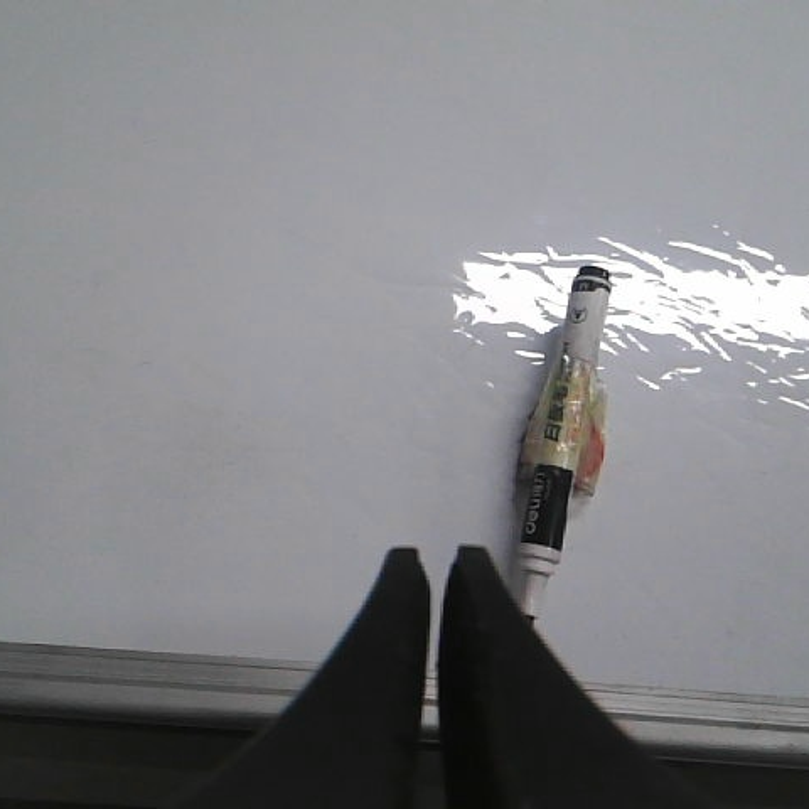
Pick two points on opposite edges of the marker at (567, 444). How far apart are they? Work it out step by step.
Physical size ≈ 3.2 cm
Edge pixels: (523, 436), (606, 452)
Size in the image = √((606 − 523)² + (452 − 436)²) = 85 px
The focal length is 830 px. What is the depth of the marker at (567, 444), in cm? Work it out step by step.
Depth = focal length × physical size ÷ size in the image = 830 × 3.2 ÷ 85 = 31.2 cm
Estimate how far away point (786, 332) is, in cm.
35.3
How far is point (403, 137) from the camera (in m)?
0.368
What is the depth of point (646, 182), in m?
0.373
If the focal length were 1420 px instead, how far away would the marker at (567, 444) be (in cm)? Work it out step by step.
Depth = focal length × physical size ÷ size in the image = 1420 × 3.2 ÷ 85 = 53.5 cm
